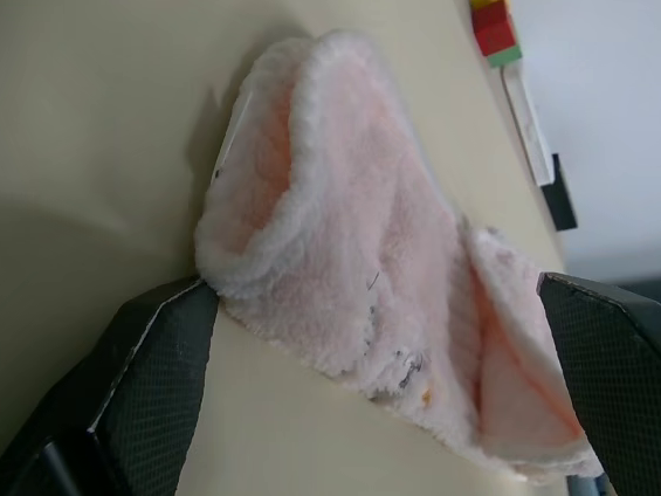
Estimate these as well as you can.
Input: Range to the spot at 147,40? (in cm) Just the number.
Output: 9.1
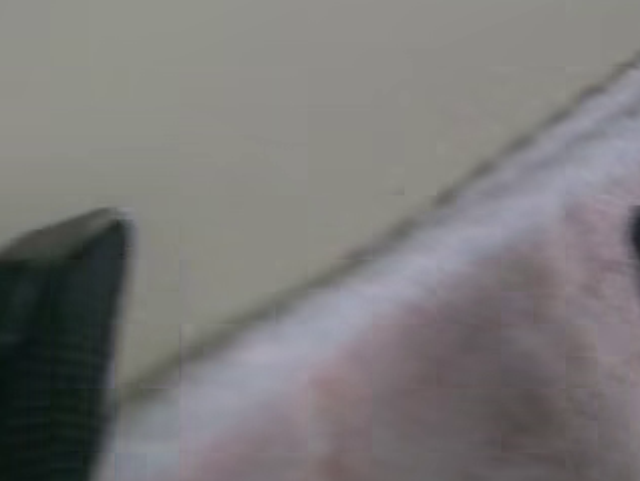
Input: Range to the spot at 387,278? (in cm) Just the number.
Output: 12.2
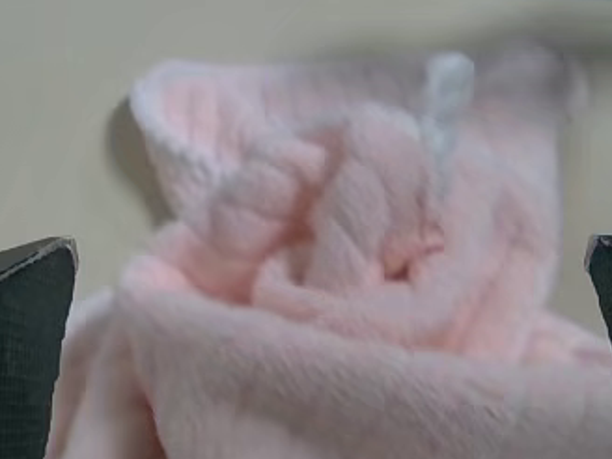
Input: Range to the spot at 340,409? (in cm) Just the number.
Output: 14.3
